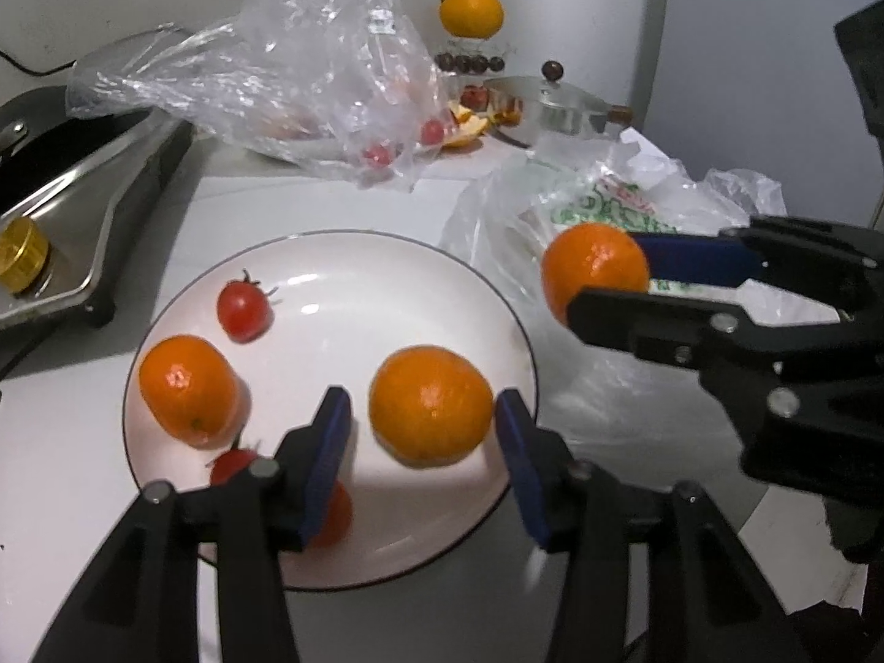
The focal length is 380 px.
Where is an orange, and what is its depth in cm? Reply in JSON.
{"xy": [430, 405], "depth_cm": 11.2}
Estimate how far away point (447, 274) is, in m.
0.190
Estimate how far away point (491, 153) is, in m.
0.395
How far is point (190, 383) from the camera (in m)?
0.116
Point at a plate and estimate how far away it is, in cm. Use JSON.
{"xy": [398, 270], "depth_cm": 20.1}
